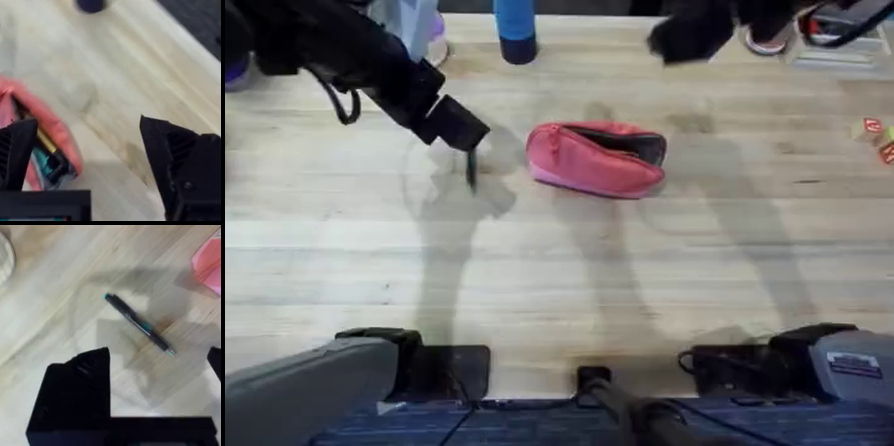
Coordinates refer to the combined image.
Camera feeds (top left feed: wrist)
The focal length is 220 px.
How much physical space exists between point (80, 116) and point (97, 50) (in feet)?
0.502

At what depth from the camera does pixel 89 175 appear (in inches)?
17.25

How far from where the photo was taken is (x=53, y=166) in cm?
40.4

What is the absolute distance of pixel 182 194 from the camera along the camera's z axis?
108mm

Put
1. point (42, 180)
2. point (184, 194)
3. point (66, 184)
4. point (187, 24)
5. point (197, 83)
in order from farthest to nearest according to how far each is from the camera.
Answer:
1. point (187, 24)
2. point (197, 83)
3. point (66, 184)
4. point (42, 180)
5. point (184, 194)

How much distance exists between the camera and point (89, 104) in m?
0.464

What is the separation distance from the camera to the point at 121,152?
45.7cm

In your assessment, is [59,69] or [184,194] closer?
[184,194]

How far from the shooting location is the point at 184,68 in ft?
1.689

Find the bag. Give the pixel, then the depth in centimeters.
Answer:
(56,127), 37.4 centimeters

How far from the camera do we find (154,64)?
50.5 cm

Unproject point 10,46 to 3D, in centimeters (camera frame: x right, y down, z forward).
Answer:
(-21.3, -13.6, 45.9)

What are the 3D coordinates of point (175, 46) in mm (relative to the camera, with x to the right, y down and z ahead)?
(144, -145, 522)

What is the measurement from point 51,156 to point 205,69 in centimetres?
38.1

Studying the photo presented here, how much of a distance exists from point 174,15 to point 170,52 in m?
1.208

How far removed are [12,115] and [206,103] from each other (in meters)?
0.398

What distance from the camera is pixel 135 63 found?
499 millimetres

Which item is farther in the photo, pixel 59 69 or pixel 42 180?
pixel 59 69
